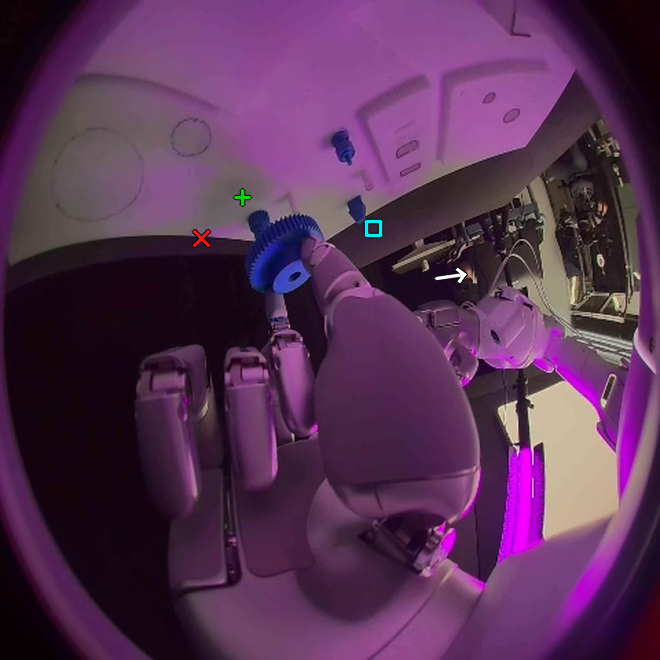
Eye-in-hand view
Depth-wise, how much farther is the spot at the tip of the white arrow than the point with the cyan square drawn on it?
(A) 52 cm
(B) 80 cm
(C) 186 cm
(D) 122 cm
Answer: D
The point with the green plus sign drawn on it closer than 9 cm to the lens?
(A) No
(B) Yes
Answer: A
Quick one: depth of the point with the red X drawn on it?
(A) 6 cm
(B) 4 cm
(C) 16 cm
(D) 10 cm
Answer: C
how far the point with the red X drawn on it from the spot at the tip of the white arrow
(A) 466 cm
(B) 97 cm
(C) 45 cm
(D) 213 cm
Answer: D
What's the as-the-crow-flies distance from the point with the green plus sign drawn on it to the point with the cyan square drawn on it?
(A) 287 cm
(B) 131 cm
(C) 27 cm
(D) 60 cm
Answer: C
